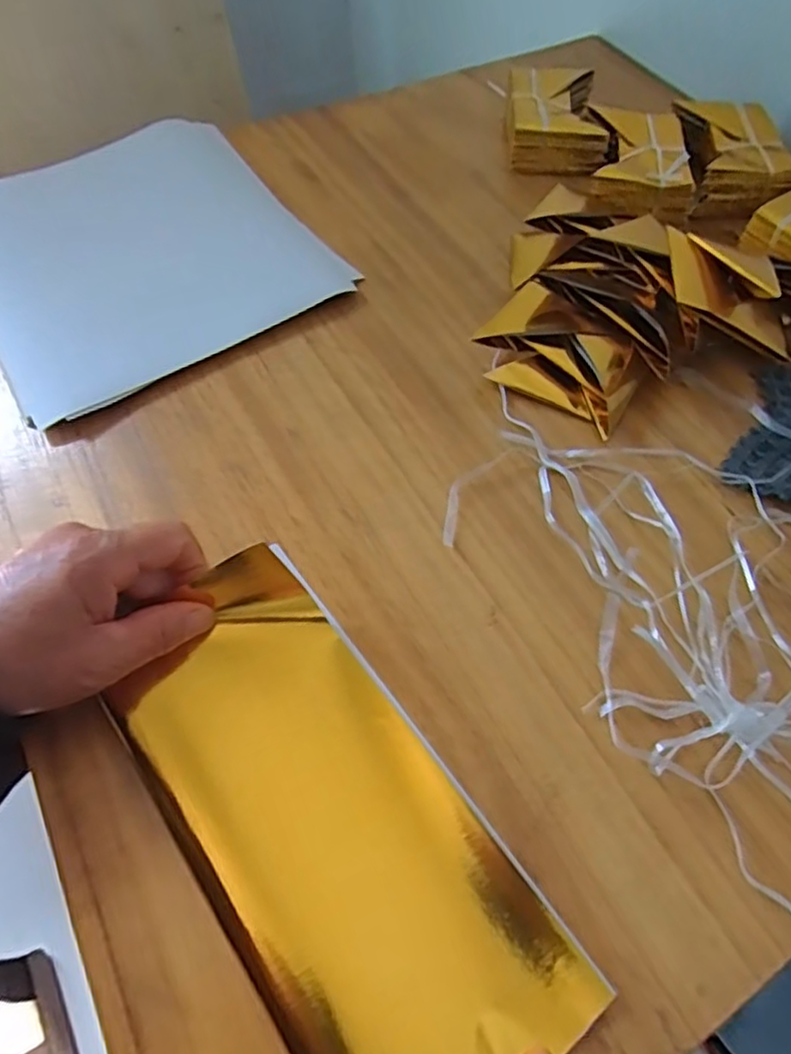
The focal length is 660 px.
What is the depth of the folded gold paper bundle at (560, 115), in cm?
56.8
